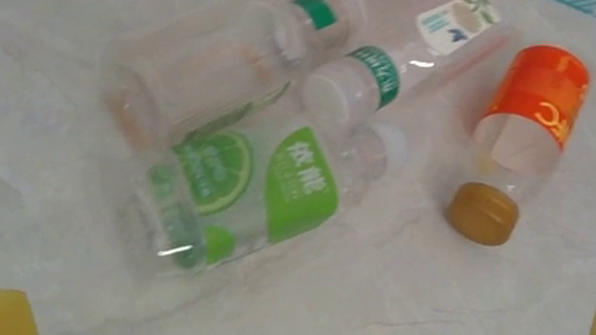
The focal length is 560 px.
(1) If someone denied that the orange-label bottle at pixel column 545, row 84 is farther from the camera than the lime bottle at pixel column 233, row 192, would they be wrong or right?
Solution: Wrong.
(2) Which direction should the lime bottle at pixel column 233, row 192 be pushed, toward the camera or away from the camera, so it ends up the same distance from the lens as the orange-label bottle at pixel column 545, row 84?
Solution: Away from the camera.
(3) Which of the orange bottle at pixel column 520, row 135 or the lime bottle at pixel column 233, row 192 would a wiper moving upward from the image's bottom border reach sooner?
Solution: The lime bottle.
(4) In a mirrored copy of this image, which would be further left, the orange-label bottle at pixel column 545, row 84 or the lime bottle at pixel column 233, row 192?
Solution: The orange-label bottle.
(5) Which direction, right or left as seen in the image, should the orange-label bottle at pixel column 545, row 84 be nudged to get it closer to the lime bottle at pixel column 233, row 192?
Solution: Left.
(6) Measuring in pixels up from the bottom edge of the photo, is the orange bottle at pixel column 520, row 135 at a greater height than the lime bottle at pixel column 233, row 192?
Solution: Yes.
